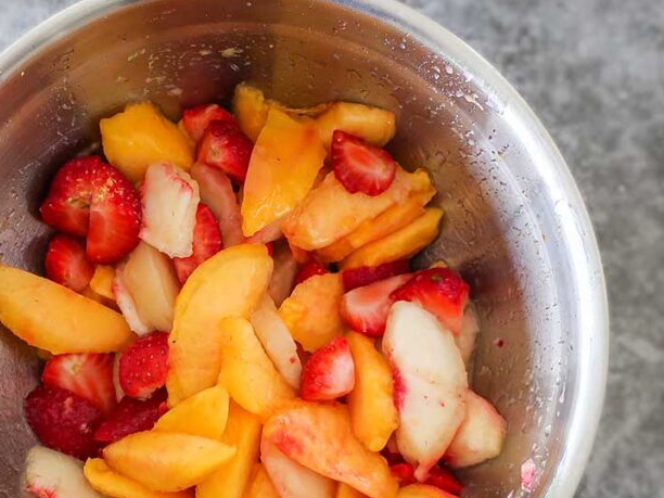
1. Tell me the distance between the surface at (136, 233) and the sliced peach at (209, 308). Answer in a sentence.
The surface at (136, 233) and the sliced peach at (209, 308) sit about 0.045 m from each other.
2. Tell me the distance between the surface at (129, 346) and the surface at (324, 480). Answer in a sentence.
The surface at (129, 346) and the surface at (324, 480) sit about 0.086 m from each other.
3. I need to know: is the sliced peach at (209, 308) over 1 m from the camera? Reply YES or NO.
NO
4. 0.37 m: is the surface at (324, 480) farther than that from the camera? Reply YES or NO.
YES
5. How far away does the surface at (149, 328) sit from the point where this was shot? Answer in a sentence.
From the lens, the surface at (149, 328) is about 0.554 m away.
